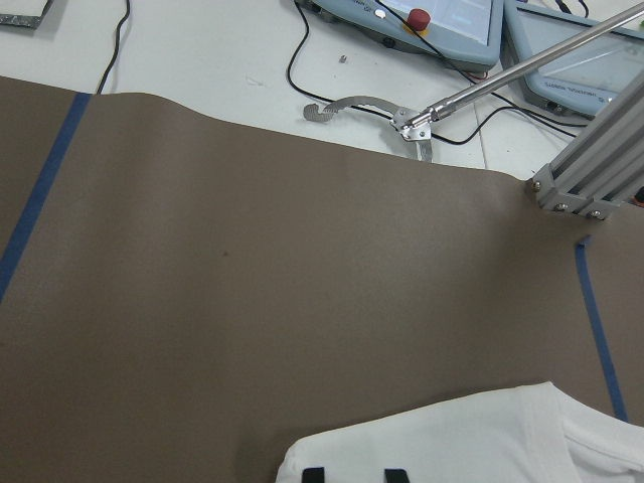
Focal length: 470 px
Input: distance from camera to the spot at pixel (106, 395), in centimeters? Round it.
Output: 25
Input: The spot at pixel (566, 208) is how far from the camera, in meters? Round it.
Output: 0.39
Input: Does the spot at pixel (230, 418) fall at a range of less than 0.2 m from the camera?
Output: no
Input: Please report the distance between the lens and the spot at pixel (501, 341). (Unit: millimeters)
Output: 322
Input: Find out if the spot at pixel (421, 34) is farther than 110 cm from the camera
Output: no
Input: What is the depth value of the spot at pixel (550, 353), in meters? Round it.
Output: 0.33
